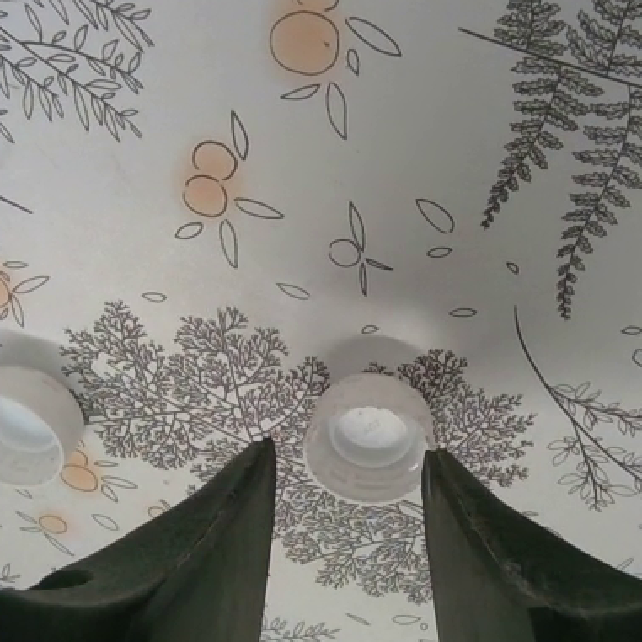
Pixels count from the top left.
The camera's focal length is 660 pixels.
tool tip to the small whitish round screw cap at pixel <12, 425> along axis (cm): 2.1
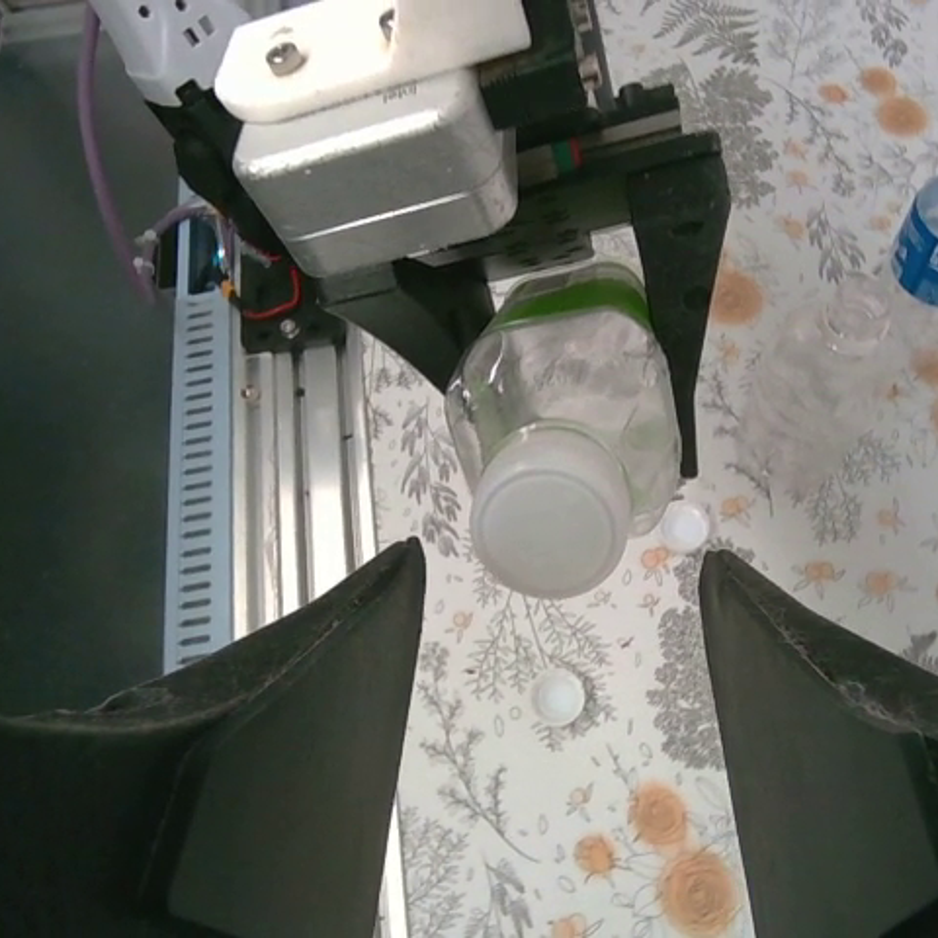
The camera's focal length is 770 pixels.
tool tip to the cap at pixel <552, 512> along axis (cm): 0.5
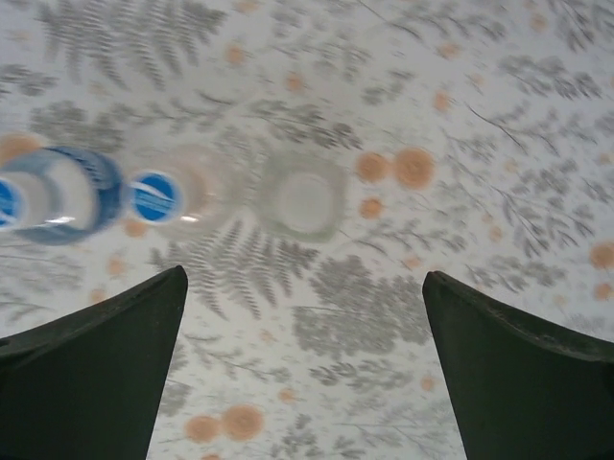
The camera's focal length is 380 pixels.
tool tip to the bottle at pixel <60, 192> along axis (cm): 6.9
